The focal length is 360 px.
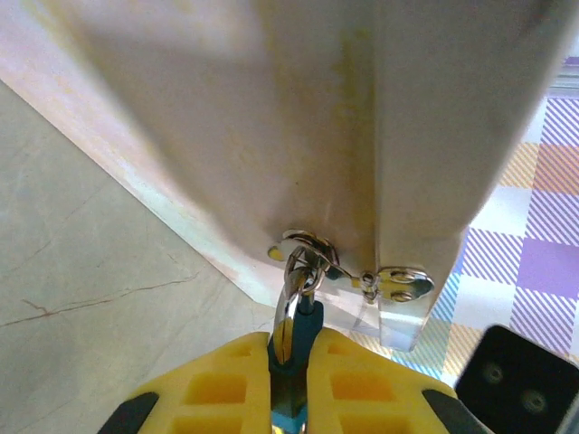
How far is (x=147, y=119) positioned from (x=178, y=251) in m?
0.069

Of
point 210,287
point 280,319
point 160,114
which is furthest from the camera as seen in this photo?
point 210,287

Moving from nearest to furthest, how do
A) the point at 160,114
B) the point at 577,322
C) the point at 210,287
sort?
the point at 160,114, the point at 210,287, the point at 577,322

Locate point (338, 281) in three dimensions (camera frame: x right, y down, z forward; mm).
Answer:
(16, 19, 106)

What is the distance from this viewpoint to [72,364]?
0.093 m

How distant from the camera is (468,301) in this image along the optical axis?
0.628m

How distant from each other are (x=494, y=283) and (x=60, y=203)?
69.5 cm

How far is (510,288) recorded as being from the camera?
611mm

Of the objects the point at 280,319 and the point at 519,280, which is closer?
the point at 280,319

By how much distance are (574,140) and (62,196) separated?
2.619 feet

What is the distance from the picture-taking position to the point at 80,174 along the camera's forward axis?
0.085m

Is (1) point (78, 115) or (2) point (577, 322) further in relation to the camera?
(2) point (577, 322)

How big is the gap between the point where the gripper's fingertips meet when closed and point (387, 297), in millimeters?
31

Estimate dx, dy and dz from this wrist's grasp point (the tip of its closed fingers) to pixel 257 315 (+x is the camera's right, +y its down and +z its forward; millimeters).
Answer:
(-16, 21, 114)

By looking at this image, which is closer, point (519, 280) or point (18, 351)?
point (18, 351)

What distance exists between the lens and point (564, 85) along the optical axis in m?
0.645

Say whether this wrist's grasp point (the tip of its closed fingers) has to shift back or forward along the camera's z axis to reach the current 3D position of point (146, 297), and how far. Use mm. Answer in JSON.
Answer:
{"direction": "forward", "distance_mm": 22}

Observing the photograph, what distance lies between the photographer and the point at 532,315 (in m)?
0.593

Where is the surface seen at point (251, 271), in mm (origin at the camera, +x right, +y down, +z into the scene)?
(-13, 21, 141)

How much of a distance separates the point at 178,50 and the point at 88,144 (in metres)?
0.044

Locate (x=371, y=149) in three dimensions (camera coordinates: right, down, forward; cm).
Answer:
(1.3, -1.0, 5.4)

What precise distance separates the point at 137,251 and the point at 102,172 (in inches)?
1.10

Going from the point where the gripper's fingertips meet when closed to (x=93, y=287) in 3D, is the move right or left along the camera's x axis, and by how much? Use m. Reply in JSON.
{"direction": "left", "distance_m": 0.052}

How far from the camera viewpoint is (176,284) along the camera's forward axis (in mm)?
129

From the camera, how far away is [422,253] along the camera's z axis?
2.90 inches

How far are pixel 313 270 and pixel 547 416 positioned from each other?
0.130 metres

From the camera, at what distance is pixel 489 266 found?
629 mm
